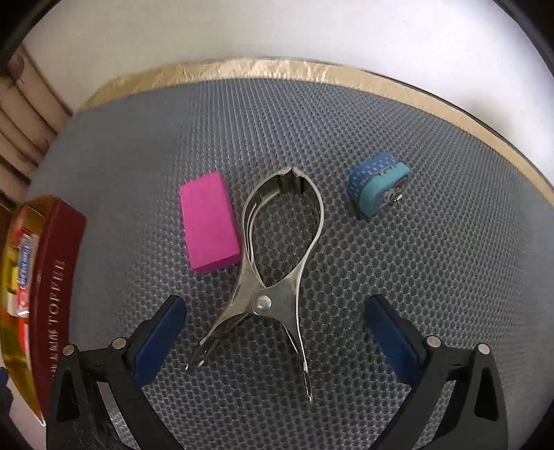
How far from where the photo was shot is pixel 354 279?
0.476 feet

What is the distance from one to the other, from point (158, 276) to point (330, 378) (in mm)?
158

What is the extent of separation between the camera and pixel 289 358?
0.433 feet

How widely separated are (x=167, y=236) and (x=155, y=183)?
65mm

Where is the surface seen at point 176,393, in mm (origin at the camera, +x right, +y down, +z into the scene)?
(-80, 130, 127)

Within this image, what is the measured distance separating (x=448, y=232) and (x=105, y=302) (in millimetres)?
336

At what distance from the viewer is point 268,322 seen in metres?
0.142

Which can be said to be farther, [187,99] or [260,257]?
[187,99]

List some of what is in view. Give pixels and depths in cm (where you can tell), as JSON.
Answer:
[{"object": "grey mesh mat", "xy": [398, 138]}, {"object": "metal clamp", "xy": [273, 262], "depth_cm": 15.4}, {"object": "pink block", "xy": [209, 221], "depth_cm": 14.9}, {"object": "small blue case", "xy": [379, 188], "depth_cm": 13.1}]

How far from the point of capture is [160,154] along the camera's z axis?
0.206m

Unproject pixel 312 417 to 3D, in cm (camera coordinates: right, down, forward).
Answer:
(2.8, 13.5, 11.3)

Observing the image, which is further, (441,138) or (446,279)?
(441,138)

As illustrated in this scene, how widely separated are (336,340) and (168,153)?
240mm

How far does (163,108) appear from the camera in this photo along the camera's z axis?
9.42 inches

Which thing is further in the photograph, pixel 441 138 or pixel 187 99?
pixel 187 99

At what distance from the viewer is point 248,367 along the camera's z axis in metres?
0.132

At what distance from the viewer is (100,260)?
0.564ft

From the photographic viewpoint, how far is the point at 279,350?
134 mm
